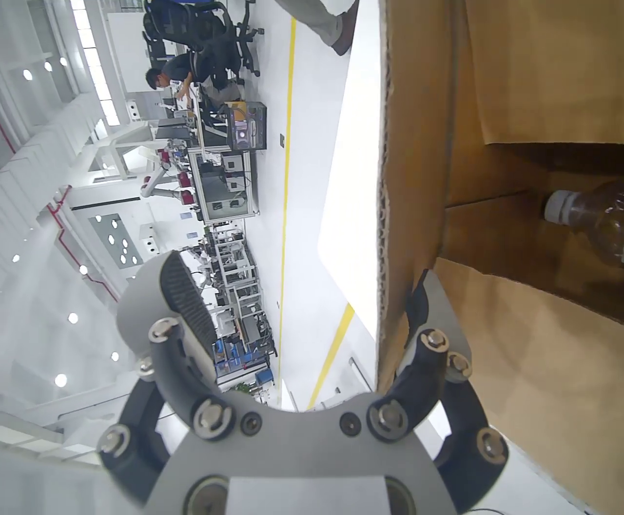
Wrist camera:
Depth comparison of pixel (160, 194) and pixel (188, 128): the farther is pixel (160, 194).
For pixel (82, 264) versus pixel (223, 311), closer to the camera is pixel (223, 311).
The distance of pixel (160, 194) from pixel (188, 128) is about 1.15 meters.
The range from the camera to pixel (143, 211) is 6.99 meters.
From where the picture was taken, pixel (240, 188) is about 3.35 meters away.
